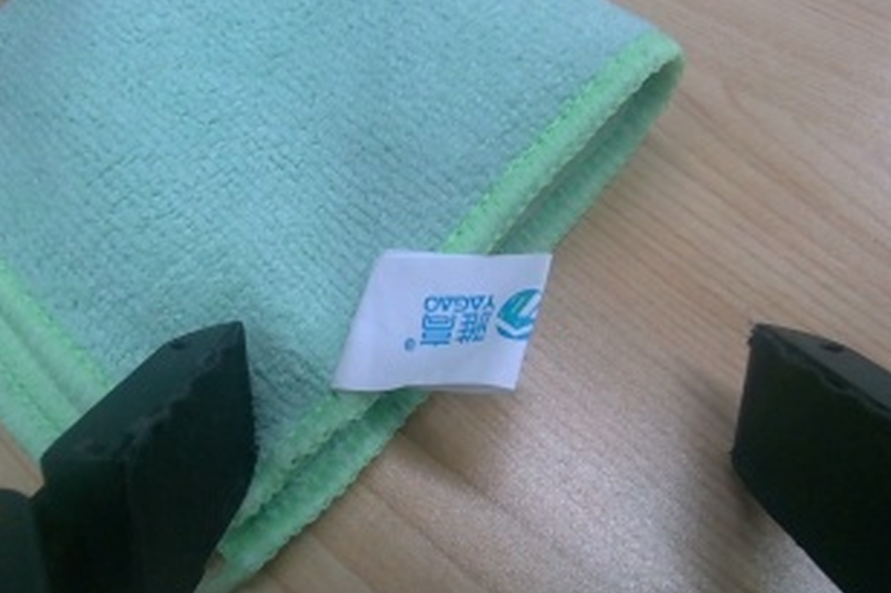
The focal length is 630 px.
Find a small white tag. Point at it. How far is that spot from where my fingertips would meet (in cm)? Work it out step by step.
Where the fingertips would meet: pixel (491, 360), depth ≈ 11.2 cm
Small white tag: pixel (444, 319), depth ≈ 8.1 cm
Forward = object depth − fingertip depth = 8.1 − 11.2 = -3.1 cm
Right of the fingertips ≈ -0.9 cm
Down from the fingertips ≈ -0.7 cm
Straight-line distance = √(forward² + right² + down²) = √((-3.1)² + (-0.9)² + (-0.7)²) = 3.3 cm
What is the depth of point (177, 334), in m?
0.092
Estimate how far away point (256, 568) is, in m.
0.095
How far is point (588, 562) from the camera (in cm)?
9.5
